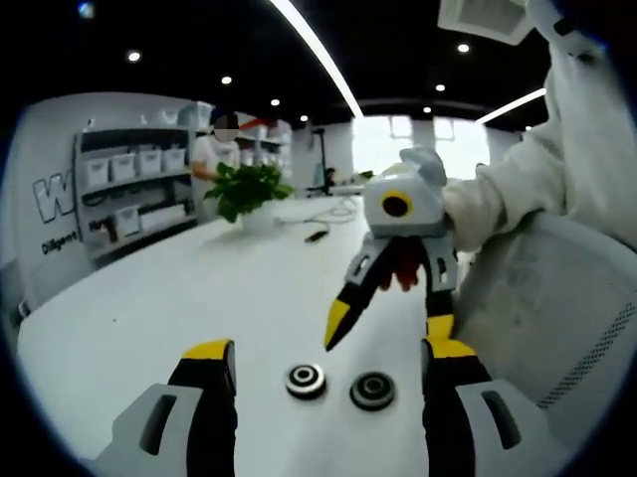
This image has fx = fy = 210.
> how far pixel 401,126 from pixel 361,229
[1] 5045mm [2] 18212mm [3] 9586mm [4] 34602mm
[1] 5045mm
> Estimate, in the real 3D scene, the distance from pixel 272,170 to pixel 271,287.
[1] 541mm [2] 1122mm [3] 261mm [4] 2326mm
[1] 541mm
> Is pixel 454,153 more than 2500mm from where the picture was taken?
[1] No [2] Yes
[2] Yes
